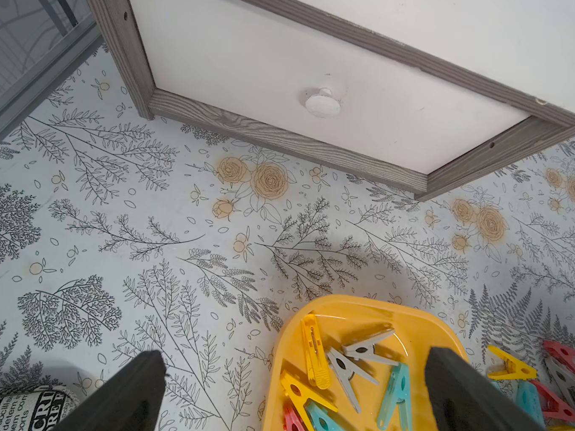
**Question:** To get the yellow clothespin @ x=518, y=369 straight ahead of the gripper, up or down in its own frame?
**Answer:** down

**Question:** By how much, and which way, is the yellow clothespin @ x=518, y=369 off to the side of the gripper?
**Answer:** right by 240 millimetres

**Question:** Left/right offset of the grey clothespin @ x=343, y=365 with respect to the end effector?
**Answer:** right by 48 millimetres

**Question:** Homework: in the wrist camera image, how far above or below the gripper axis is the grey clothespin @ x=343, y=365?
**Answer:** down by 157 millimetres

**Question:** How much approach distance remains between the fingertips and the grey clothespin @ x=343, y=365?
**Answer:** 107 millimetres

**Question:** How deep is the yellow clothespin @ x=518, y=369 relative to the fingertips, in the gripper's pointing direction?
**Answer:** 130 millimetres

